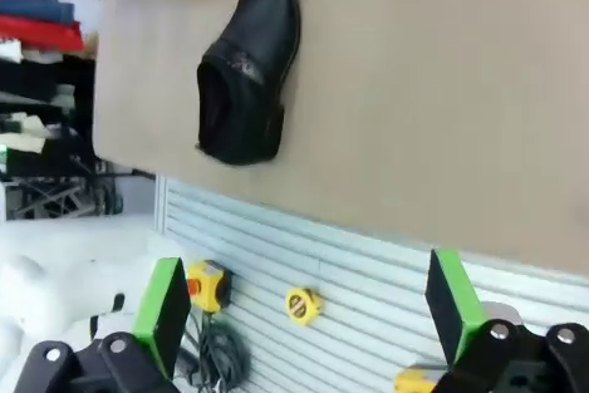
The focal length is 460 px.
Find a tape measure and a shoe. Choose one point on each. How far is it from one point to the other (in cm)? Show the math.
Tape measure: at (304, 305), depth ≈ 70.8 cm
Shoe: at (243, 70), depth ≈ 52.7 cm
Difference in the image plane ≈ 36.0 cm
Depth difference = 70.8 - 52.7 = 18.1 cm
Straight-line distance = √(difference in the image plane² + depth difference²) = √(36.0² + 18.1²) = 40.3 cm
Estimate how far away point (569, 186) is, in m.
0.34
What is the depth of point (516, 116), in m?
0.38
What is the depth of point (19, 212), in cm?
318.2
